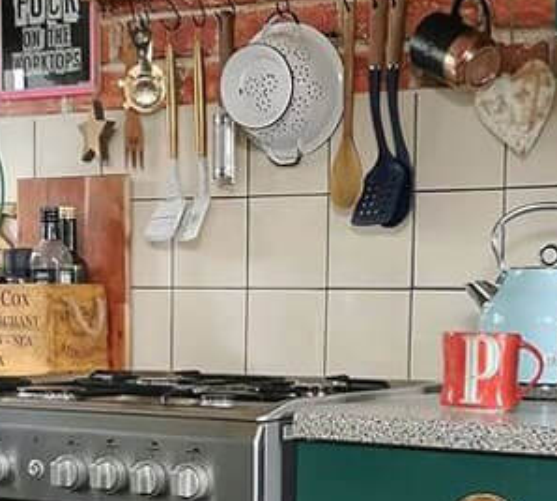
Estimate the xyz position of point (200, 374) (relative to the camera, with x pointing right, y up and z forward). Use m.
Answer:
(-0.13, -0.21, 1.90)

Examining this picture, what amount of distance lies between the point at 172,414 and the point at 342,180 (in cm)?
61

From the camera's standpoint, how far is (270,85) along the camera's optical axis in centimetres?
190

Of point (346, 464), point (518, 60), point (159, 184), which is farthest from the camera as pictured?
point (159, 184)

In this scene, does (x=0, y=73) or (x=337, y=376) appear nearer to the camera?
(x=337, y=376)

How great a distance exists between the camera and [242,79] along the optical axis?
6.30ft

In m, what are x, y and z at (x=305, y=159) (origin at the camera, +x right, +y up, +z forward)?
(0.05, 0.16, 1.92)

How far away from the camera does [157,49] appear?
2.05 m

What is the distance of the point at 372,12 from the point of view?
1.83 meters

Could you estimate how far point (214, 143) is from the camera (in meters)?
1.98

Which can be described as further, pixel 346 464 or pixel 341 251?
pixel 341 251

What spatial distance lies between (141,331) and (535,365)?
820 millimetres

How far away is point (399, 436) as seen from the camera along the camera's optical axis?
130 centimetres

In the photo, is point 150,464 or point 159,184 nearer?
point 150,464

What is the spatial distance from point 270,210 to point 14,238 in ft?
1.91

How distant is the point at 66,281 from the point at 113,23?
0.51 meters

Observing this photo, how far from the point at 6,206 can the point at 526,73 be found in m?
1.09

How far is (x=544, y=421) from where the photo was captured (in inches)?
51.0

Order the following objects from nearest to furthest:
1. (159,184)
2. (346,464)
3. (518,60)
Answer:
(346,464)
(518,60)
(159,184)

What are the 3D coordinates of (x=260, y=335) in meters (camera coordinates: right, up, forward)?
(-0.03, -0.15, 1.97)

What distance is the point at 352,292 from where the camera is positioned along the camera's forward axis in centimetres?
189

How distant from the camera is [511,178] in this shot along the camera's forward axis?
1762 mm

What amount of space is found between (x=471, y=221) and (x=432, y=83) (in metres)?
0.24
